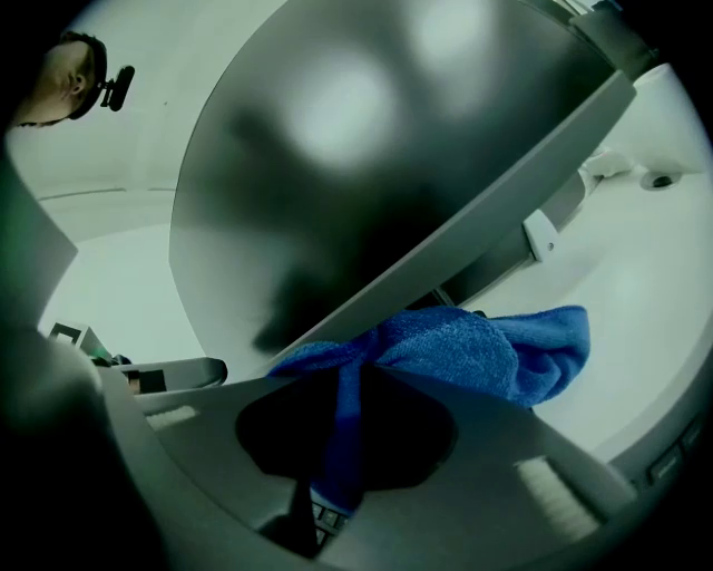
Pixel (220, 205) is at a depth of 5.1 in.
